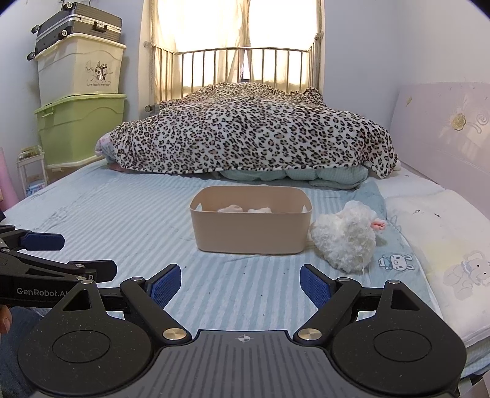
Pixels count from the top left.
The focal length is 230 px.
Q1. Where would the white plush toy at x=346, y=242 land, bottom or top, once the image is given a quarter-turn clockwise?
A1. bottom

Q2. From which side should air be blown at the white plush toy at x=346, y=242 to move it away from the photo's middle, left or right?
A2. left

